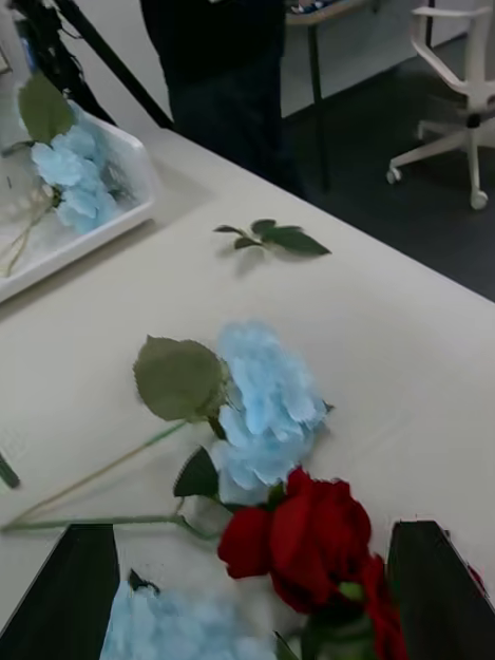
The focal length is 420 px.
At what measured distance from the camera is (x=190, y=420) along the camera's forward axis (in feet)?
1.32

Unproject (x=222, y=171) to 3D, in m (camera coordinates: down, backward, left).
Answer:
(-0.285, -0.744, 0.046)

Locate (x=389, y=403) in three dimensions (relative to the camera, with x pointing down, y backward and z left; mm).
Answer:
(66, -373, -128)

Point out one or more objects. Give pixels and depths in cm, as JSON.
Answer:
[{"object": "small rose", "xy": [300, 540], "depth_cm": 24.9}]

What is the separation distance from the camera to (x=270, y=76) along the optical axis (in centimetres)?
95.1

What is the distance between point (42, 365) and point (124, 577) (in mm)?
280

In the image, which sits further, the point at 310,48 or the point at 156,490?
the point at 310,48

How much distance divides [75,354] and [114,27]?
1.96 metres

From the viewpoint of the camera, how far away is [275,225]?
1.954 feet

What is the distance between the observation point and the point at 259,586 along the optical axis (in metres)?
0.30

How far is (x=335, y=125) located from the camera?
8.034 feet

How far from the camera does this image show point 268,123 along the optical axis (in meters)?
1.01

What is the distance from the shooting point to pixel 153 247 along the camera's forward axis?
625mm

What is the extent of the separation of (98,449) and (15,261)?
0.42 m

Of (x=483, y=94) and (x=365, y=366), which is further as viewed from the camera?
(x=483, y=94)

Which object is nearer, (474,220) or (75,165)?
(75,165)

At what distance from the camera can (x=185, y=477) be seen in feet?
1.00

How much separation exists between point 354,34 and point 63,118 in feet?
8.41
